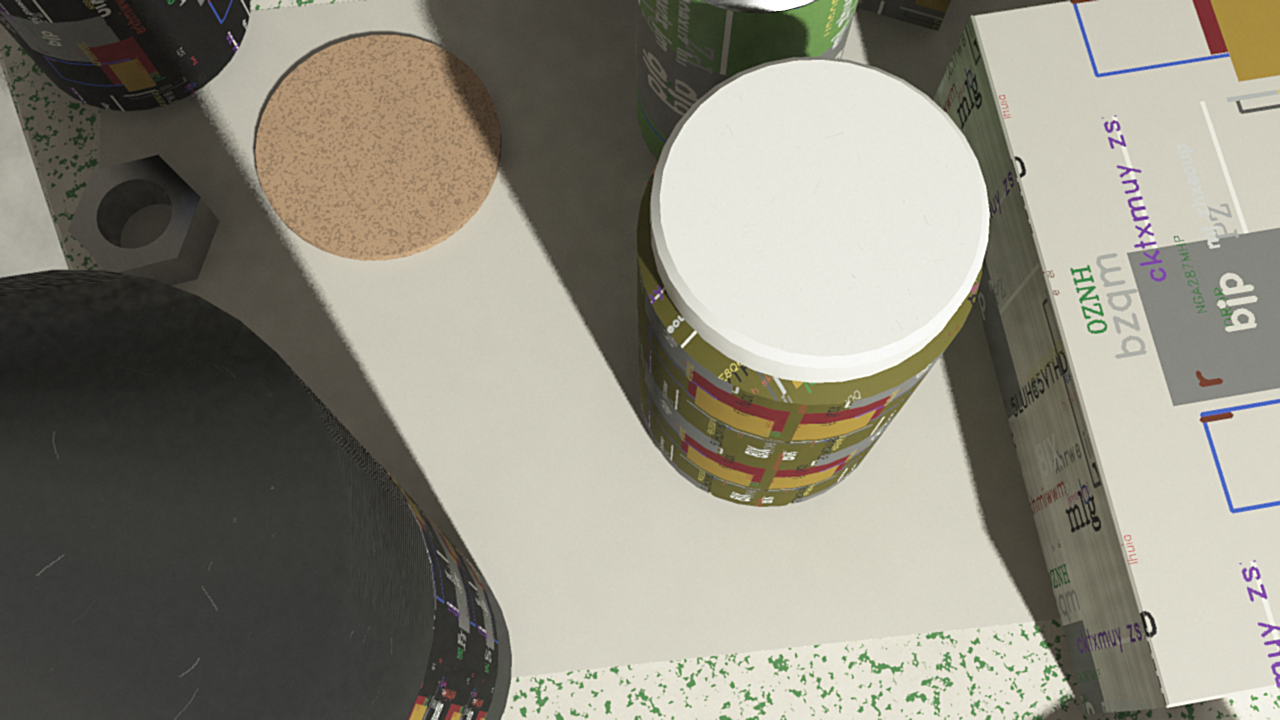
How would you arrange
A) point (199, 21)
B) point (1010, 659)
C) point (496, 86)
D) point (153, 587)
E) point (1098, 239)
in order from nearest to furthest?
point (153, 587)
point (1098, 239)
point (1010, 659)
point (199, 21)
point (496, 86)

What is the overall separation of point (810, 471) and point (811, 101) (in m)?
0.116

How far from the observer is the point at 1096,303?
367 mm

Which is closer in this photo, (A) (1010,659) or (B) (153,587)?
(B) (153,587)

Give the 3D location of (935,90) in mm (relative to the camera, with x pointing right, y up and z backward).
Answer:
(106, 97, -460)

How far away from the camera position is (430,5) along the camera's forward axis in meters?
0.471

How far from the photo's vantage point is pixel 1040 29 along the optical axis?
39.3 centimetres

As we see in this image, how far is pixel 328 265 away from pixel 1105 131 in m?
0.255

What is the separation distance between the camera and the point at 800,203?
283 millimetres

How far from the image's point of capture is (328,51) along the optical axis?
1.513ft

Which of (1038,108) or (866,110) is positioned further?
(1038,108)

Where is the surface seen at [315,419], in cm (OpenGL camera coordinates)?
(-4.7, -0.9, -18.4)

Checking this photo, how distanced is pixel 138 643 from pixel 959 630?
30.6 cm

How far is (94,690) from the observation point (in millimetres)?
147

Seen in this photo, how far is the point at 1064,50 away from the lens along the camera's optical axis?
39.1 centimetres

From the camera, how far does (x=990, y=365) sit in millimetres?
430

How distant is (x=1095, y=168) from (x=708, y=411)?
0.148 m
